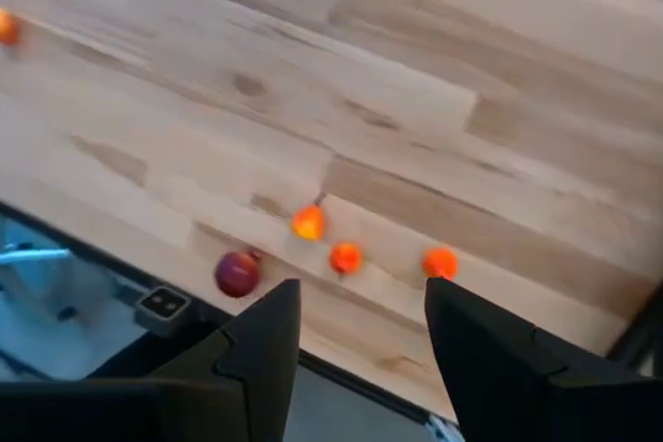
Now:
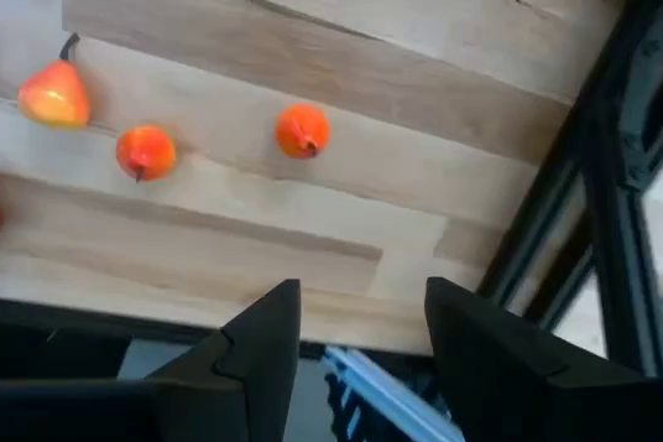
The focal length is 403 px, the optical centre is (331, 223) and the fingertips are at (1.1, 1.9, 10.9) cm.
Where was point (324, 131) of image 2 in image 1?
[454, 266]
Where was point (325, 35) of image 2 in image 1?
[465, 209]
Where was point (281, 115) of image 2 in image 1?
[427, 251]
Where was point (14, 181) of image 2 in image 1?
[271, 259]
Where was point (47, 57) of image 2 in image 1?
[307, 201]
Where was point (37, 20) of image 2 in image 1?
[309, 184]
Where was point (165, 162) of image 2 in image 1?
[354, 267]
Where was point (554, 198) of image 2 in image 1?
[637, 351]
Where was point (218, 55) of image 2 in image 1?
[396, 211]
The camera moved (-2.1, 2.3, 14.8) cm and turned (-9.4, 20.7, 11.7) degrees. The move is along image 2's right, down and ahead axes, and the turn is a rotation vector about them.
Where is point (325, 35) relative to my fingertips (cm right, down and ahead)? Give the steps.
Same point in image 1: (465, 209)
Lens distortion: small
Corrected for the turn = (465, 209) rotated by (9.4, -20.7, -11.7) degrees = (305, 132)
Parallax in y = 132 - 35 = 97 px
Pixels from centre = 132 - 223 = -91 px
Depth = (focal length * move down - pixels from centre * move ahead) / parallax = (403 * 2.3 - (-91) * 14.8) / 97 = (926.9 - (-1346.8)) / 97 = 2273.7 / 97 = 23.4 cm
Right of the camera = (x - centre x) * depth / focal length = (325 - 331) * 23.4 / 403 = -0.3 cm
Down from the camera = (y - centre y) * depth / focal length = (35 - 223) * 23.4 / 403 = -10.9 cm
From the fingertips = (right, down, depth) - fingertips = (-0.3, -10.9, 23.4) - (1.1, 1.9, 10.9) = (-1.4, -12.8, 12.5) cm
Between the fingers? no
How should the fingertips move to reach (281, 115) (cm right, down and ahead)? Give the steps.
Same point in image 1: (427, 251)
Lens distortion: small
Corrected for the turn = (427, 251) rotated by (9.4, -20.7, -11.7) degrees = (277, 180)
Parallax in y = 180 - 115 = 65 px
Pixels from centre = 180 - 223 = -43 px
Depth = (focal length * move down - pixels from centre * move ahead) / parallax = (403 * 2.3 - (-43) * 14.8) / 65 = (926.9 - (-636.4)) / 65 = 1563.3 / 65 = 24.1 cm
Right of the camera = (x - centre x) * depth / focal length = (281 - 331) * 24.1 / 403 = -3.0 cm
Down from the camera = (y - centre y) * depth / focal length = (115 - 223) * 24.1 / 403 = -6.5 cm
From the fingertips = (right, down, depth) - fingertips = (-3.0, -6.5, 24.1) - (1.1, 1.9, 10.9) = (-4.1, -8.4, 13.2) cm
Between the fingers? no
